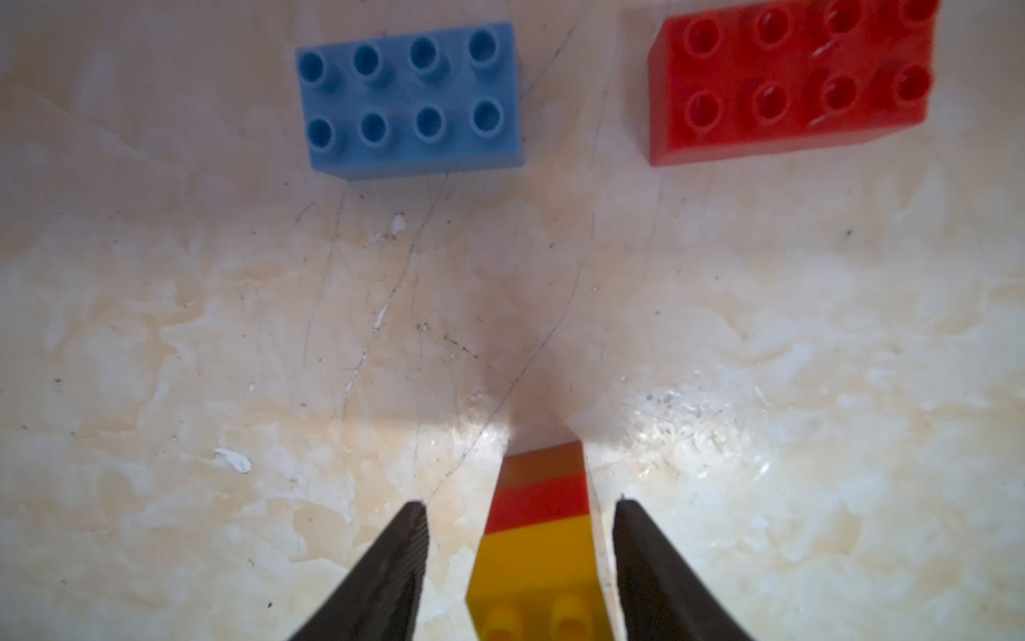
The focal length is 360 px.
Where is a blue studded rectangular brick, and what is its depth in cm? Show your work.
Location: (411, 101)
Endpoints: (304, 113), (516, 94)
Span in the image = sqrt((516 - 304)**2 + (113 - 94)**2) = 213 px
Real span ~ 6.3 cm
Distance from the camera = focal length * real span / span in the image = 360 * 6.3 / 213 = 10.6 cm
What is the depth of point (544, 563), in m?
0.083
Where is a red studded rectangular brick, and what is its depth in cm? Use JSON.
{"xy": [802, 74], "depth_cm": 9.3}
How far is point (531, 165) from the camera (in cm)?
12.0
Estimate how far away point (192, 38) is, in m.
0.125
